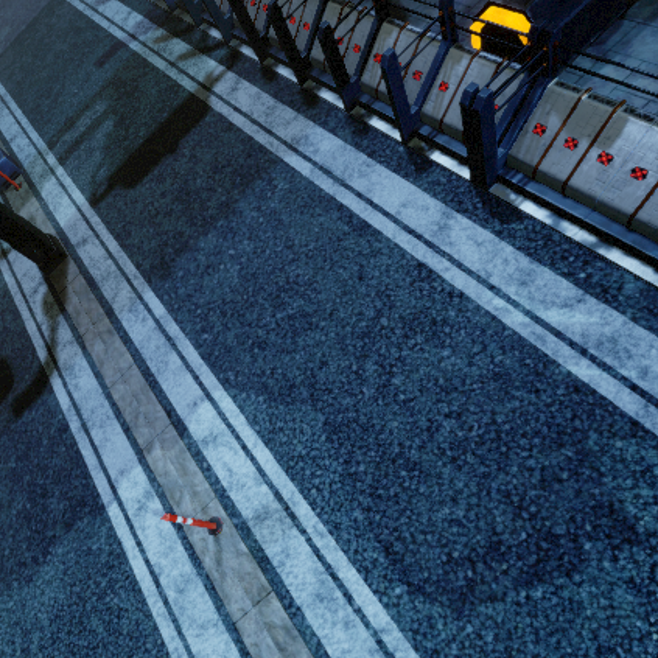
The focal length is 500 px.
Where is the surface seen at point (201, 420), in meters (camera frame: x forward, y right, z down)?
(6.17, -1.65, 1.19)

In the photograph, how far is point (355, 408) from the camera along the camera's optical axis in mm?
5569

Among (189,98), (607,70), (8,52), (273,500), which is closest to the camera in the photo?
(273,500)

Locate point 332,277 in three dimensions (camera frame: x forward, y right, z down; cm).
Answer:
(645, 0, -63)

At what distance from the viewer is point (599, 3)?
20.1 ft

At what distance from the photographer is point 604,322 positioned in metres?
5.14

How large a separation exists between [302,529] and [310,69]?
6794mm

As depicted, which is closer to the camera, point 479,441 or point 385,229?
point 479,441

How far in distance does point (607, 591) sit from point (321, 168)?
591 cm

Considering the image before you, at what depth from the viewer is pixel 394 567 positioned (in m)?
4.72

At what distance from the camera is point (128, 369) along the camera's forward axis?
696 cm

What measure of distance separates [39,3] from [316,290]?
1419cm

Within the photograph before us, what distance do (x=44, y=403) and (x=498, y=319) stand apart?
21.7ft

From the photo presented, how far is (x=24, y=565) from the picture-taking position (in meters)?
6.11

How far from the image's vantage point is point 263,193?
7540 mm

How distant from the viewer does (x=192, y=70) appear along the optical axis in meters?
9.65

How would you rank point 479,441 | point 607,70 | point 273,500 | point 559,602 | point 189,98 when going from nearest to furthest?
point 559,602, point 479,441, point 273,500, point 607,70, point 189,98

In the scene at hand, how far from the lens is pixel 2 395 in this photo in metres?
7.71

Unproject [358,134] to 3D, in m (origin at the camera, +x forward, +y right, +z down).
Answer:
(7.37, 0.36, -2.70)

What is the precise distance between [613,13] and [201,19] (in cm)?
726

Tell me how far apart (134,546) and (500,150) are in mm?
6275

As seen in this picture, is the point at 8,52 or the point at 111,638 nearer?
the point at 111,638
